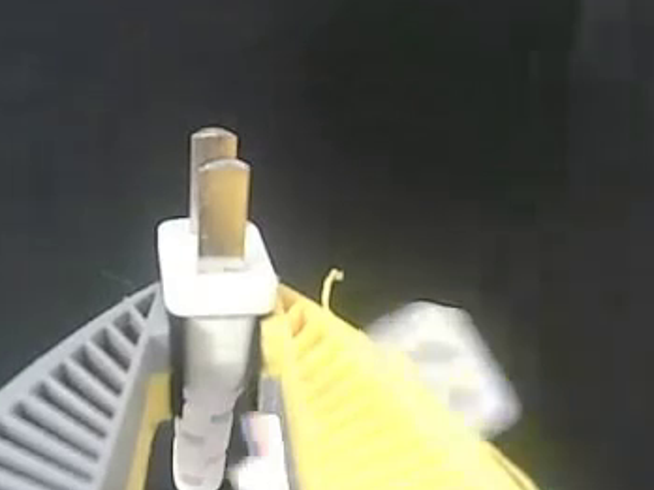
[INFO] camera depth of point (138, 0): 9 in
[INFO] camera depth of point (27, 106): 8 in
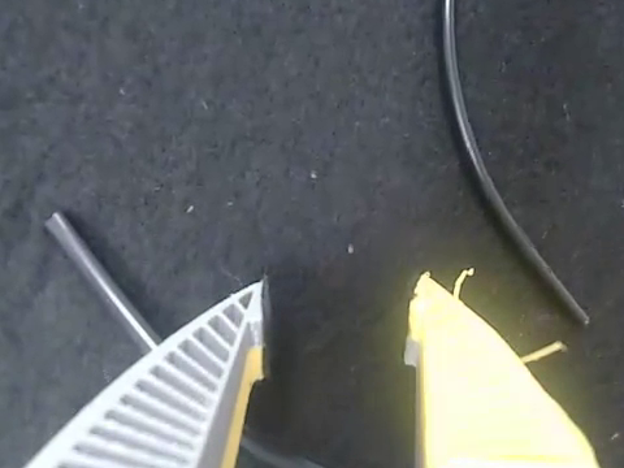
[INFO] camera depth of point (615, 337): 6 in
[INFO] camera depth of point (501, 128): 6 in
